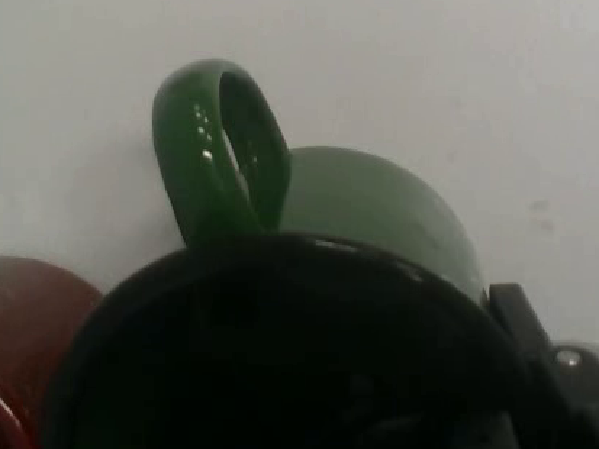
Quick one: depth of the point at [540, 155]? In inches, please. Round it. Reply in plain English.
In camera coordinates, the point at [540, 155] has a depth of 10 inches.
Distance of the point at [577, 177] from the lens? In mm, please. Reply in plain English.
From where the picture was taken, the point at [577, 177] is about 255 millimetres away.
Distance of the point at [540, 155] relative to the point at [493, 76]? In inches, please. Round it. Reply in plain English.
The segment joining the point at [493, 76] and the point at [540, 155] has a length of 1 inch.
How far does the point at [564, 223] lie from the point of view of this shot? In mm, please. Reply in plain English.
Along the camera's viewing axis, the point at [564, 223] is 258 millimetres out.
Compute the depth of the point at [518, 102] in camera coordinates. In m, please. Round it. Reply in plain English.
The point at [518, 102] appears at a camera distance of 0.25 metres.
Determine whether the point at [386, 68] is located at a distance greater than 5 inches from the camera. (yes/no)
yes
